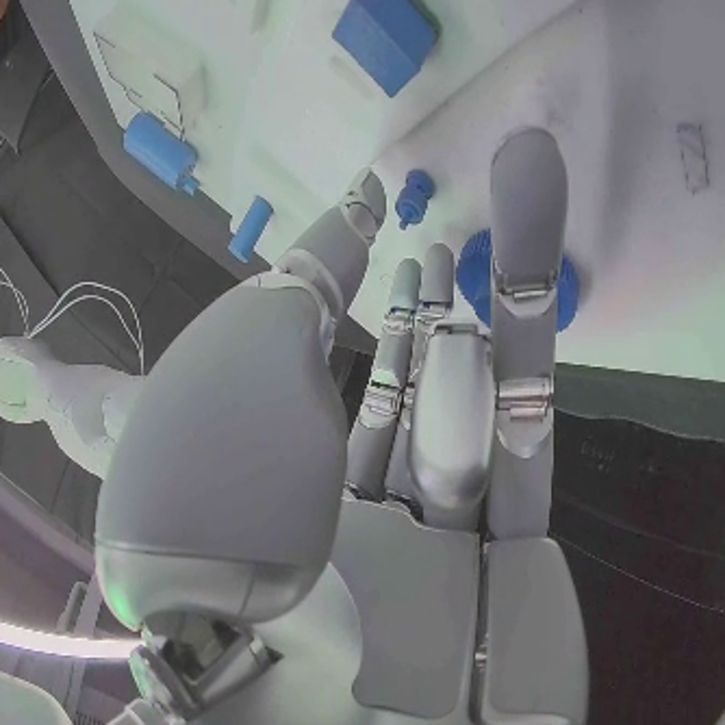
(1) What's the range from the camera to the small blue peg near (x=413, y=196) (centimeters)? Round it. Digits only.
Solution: 11
